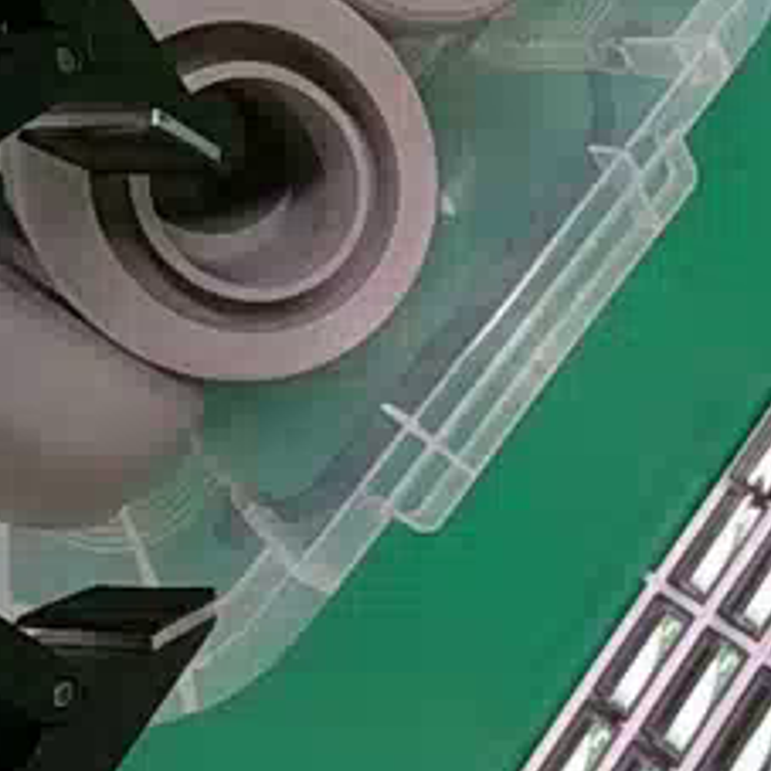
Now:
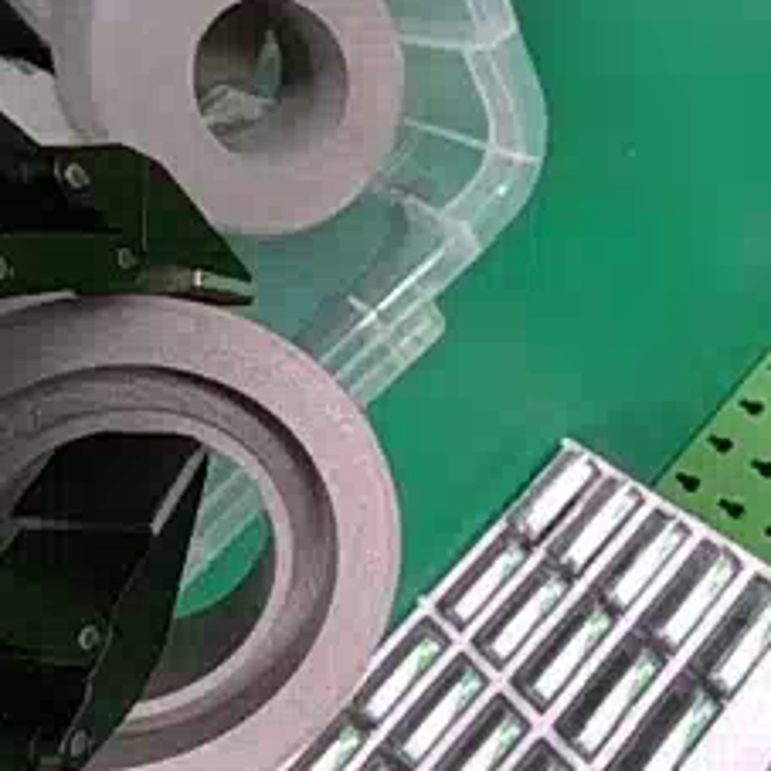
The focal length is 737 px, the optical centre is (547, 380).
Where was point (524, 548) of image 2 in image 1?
[758, 504]
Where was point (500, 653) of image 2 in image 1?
[755, 622]
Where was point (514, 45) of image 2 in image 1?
out of view
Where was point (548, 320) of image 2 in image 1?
[746, 244]
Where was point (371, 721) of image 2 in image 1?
[620, 712]
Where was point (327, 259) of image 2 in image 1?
[541, 133]
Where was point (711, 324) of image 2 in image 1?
out of view
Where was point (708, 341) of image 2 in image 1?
out of view
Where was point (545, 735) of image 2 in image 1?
out of view
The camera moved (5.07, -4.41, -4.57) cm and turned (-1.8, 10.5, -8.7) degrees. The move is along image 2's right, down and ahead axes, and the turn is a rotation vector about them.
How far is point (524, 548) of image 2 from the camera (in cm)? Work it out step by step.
Match in image 1: (758, 504)
Lens distortion: small
Without the rotation = (758, 504) rotated by (1.8, -10.5, 8.7) degrees = (599, 496)
Shift in x = 599 - 524 = 75 px
Pixels from centre = 599 - 547 = 52 px
Depth = (focal length * move right - pixels from centre * move ahead) / shift = (737 * 5.07 - 52 * (-4.57)) / 75 = (3736.59 - (-237.64)) / 75 = 3974.23 / 75 = 53.0 cm
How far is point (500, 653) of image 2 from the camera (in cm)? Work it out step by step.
Match in image 1: (755, 622)
Lens distortion: small
Without the rotation = (755, 622) rotated by (1.8, -10.5, 8.7) degrees = (579, 607)
Shift in x = 579 - 500 = 79 px
Pixels from centre = 579 - 547 = 32 px
Depth = (focal length * move right - pixels from centre * move ahead) / shift = (737 * 5.07 - 32 * (-4.57)) / 79 = (3736.59 - (-146.24)) / 79 = 3882.83 / 79 = 49.1 cm
